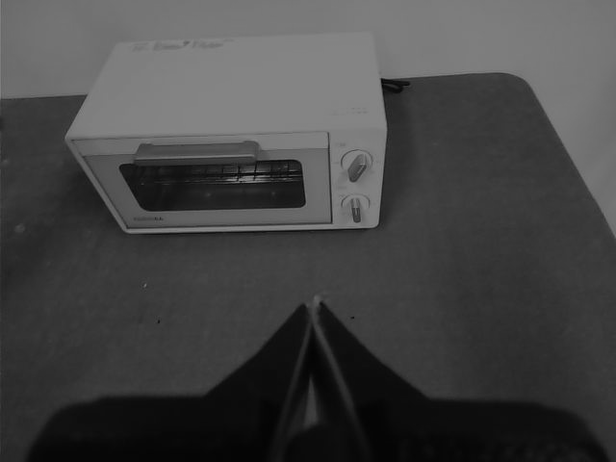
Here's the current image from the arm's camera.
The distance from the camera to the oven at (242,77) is 54 cm.
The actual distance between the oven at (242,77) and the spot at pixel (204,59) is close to 7 cm.
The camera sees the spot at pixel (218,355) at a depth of 53 cm.
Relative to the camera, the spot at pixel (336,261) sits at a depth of 61 cm.
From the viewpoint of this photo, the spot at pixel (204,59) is 57 cm away.
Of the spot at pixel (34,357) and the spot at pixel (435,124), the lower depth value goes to the spot at pixel (34,357).
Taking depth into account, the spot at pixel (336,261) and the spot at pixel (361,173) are 15 cm apart.
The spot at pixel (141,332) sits 55 cm from the camera.
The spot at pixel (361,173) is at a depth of 50 cm.
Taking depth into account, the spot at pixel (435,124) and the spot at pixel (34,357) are 71 cm apart.
